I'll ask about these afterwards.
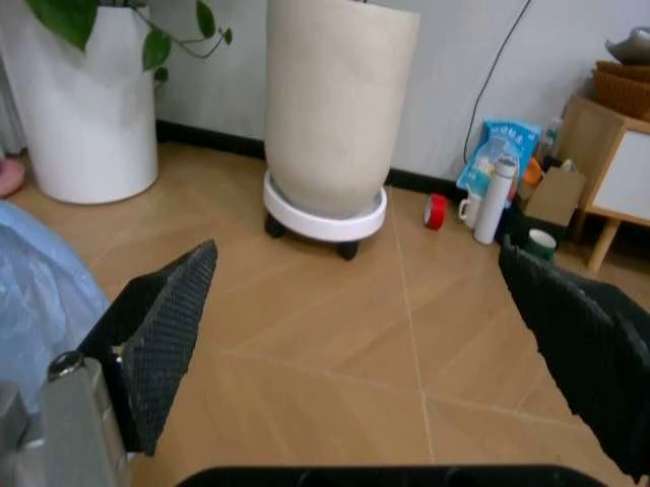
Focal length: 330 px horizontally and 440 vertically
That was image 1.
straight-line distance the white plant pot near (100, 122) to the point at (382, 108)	0.779 m
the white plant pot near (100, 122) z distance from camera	0.910 m
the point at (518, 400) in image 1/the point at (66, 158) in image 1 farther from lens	the point at (66, 158) in image 1
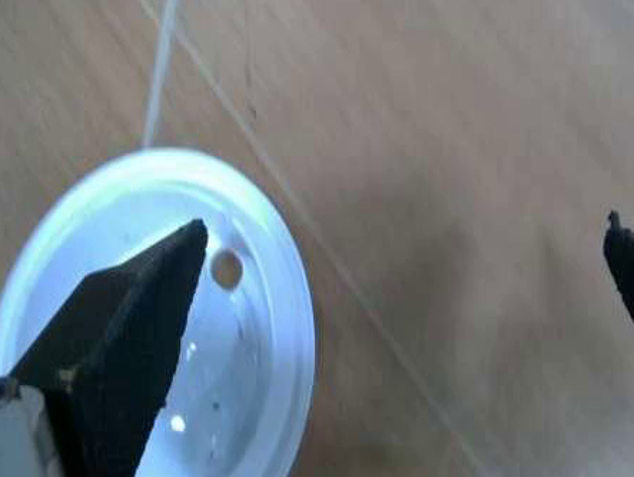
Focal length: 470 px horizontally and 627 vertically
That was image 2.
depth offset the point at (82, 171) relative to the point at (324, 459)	0.026 m
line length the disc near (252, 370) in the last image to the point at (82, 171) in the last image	0.087 m
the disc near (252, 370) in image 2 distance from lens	0.165 m
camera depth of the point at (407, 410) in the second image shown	0.157 m
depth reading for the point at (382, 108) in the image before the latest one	0.819 m
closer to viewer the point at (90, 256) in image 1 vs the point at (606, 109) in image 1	the point at (90, 256) in image 1
